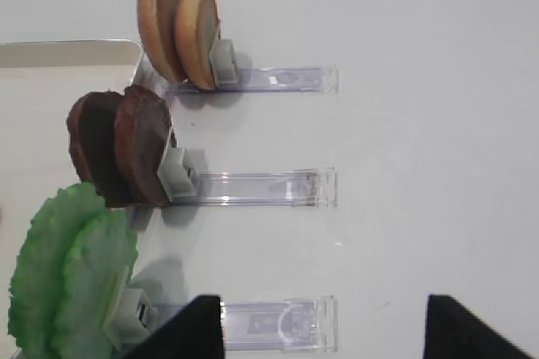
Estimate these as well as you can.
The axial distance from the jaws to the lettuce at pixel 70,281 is 98 mm.
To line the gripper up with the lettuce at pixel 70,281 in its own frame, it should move 116 mm to the left and 39 mm down.
